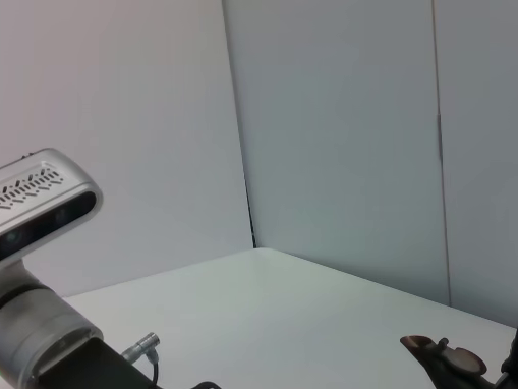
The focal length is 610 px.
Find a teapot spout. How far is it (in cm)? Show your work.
Location: (455, 371)
Opposite edges: (436, 388), (479, 358)
Apparent size = √((479 - 436)² + (388 - 358)²) = 52 px
Actual size ≈ 3.0 cm
Depth = focal length × actual size / apparent size = 610 × 3.0 / 52 = 35.2 cm
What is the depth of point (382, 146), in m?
0.71
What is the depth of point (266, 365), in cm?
57.3
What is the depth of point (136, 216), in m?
0.89
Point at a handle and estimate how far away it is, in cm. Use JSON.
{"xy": [512, 364], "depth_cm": 33.4}
